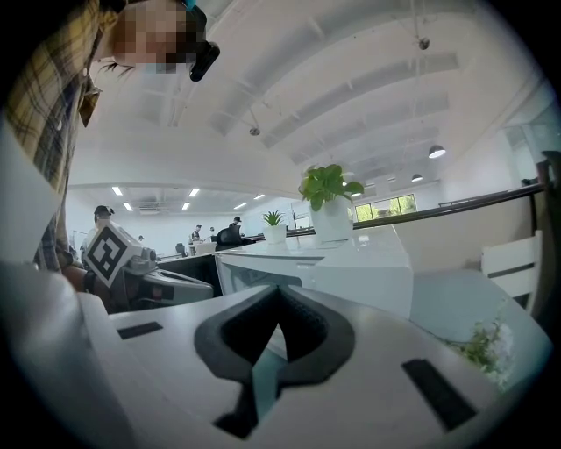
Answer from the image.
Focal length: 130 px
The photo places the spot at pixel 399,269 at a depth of 0.07 metres.
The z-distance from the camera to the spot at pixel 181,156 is 2.10 metres.
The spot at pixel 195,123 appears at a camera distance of 2.11 metres.
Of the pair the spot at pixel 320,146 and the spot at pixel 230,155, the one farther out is the spot at pixel 320,146.
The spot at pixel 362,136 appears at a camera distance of 2.91 metres.
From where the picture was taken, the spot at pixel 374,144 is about 3.02 metres away.
